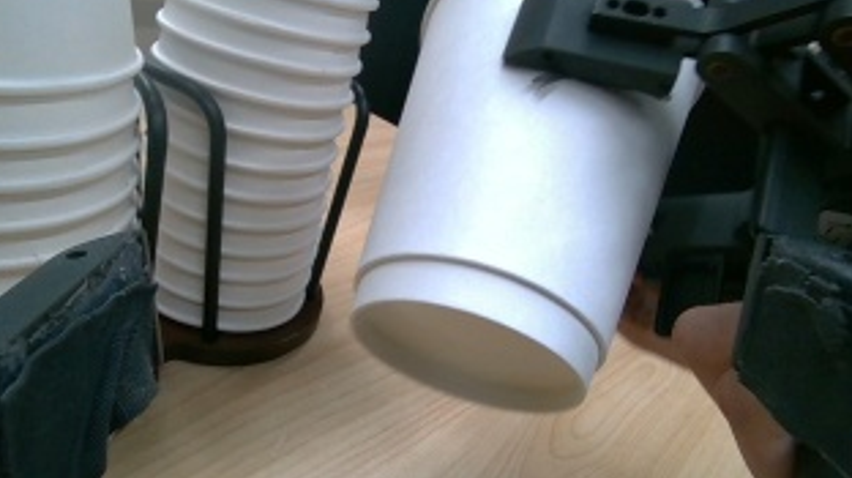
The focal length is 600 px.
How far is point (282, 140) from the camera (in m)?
0.239
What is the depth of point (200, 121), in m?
0.231
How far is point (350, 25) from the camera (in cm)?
23.5
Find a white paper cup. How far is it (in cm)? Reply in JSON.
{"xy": [528, 167], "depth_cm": 13.2}
